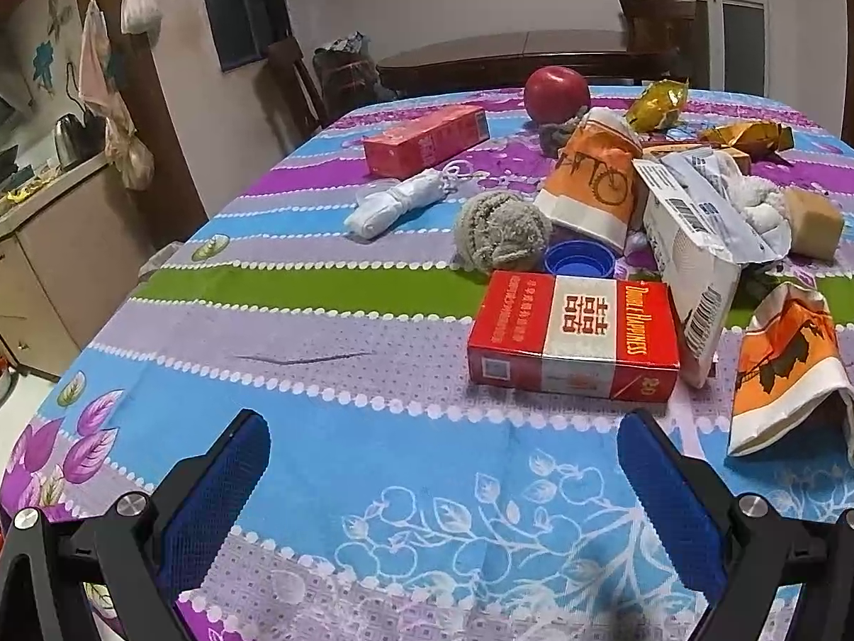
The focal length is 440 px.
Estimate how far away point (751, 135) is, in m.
0.313
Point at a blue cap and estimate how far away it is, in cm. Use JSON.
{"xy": [580, 257], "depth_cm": 23.4}
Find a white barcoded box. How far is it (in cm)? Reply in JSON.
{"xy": [686, 245], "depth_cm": 15.8}
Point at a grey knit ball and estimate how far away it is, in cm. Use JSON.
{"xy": [502, 231], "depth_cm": 22.2}
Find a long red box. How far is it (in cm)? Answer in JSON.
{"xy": [427, 139], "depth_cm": 38.2}
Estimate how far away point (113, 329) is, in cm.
27.0
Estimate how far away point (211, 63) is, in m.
1.268
